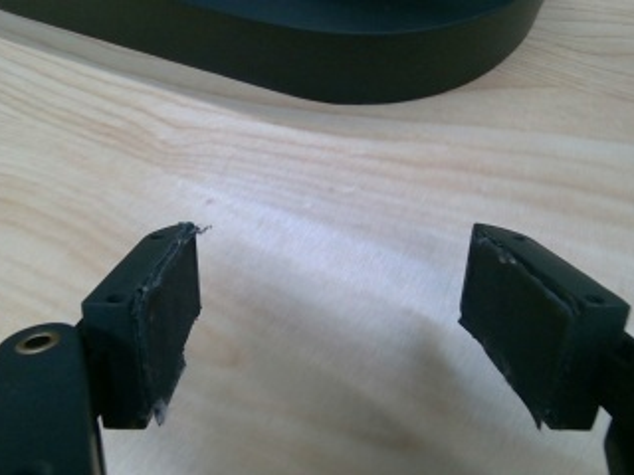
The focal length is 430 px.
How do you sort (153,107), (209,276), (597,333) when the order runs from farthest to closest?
(153,107), (209,276), (597,333)

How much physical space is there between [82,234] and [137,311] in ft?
0.28

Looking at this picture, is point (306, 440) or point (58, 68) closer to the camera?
point (306, 440)

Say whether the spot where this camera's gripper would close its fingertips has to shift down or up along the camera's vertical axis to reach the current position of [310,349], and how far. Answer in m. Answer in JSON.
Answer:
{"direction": "down", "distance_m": 0.024}

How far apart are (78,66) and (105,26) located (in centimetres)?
2.0

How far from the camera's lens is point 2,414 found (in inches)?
1.96

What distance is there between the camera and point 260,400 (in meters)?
0.11

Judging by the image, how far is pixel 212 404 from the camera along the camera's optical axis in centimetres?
11.1

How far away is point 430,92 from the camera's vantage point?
15.6cm

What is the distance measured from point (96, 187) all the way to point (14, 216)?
0.03m

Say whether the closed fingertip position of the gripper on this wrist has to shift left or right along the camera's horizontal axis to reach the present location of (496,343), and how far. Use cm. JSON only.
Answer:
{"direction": "right", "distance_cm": 3.2}

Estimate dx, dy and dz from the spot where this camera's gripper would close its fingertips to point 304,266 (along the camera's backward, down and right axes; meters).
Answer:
(-0.016, 0.002, -0.007)

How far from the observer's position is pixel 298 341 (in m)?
0.12

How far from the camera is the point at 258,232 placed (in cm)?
13.4

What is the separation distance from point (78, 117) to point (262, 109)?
71 mm

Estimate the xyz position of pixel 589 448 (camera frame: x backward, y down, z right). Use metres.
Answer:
(-0.105, 0.050, 0.065)

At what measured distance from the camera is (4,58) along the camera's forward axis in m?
0.18

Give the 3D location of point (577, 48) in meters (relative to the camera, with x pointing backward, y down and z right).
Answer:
(-0.168, -0.072, 0.099)

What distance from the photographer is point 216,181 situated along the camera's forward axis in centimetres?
14.4

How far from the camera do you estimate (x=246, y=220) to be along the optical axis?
13.6cm

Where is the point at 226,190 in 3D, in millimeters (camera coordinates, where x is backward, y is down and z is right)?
(-142, -15, -30)

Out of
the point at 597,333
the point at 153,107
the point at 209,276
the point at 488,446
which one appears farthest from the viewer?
the point at 153,107

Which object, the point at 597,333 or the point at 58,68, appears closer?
the point at 597,333

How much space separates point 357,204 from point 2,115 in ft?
0.47

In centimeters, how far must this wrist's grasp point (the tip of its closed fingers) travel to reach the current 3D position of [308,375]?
3.1

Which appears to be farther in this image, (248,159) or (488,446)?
(248,159)
